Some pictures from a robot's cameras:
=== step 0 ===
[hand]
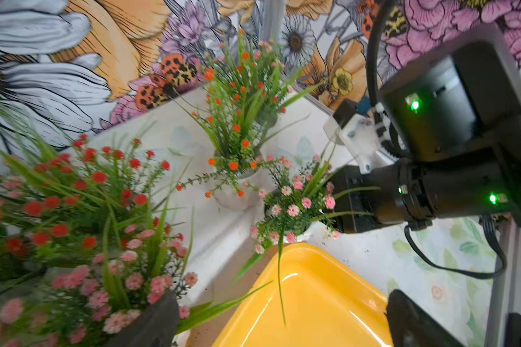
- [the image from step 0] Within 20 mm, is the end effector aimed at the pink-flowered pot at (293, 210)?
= No.
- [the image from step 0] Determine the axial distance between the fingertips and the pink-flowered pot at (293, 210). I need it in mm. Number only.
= 120
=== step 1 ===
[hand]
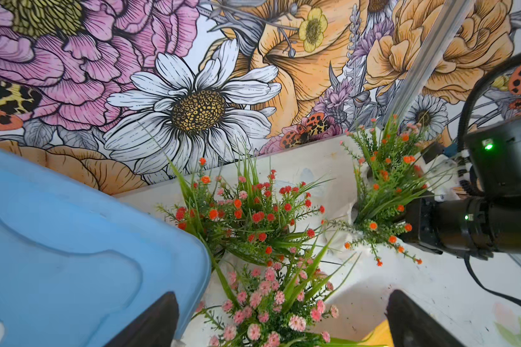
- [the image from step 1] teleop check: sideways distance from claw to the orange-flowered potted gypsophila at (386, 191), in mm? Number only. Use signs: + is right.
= +147
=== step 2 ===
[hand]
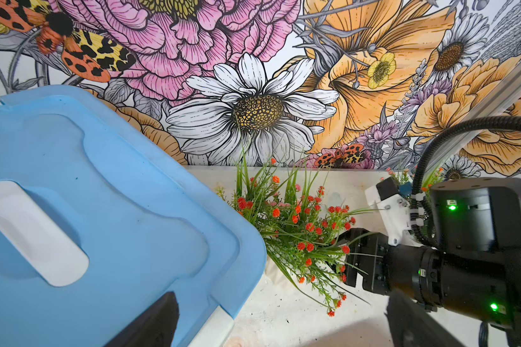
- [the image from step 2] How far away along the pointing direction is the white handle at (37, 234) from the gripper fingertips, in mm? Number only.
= 68
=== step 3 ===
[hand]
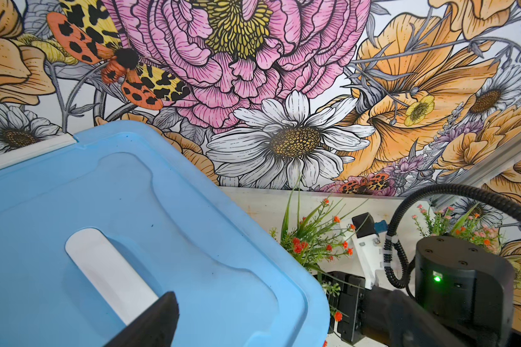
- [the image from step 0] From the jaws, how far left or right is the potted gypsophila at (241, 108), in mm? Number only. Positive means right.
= -58
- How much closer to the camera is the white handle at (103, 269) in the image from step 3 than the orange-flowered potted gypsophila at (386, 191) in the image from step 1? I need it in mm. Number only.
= 139
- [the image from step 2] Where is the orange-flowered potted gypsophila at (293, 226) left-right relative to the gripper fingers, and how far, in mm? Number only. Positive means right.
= +10
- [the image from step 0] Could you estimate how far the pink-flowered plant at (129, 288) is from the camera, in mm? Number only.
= 160
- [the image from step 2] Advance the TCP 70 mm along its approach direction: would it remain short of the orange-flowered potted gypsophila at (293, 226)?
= Yes.
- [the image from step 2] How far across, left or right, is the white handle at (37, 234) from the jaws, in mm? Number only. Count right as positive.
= -191
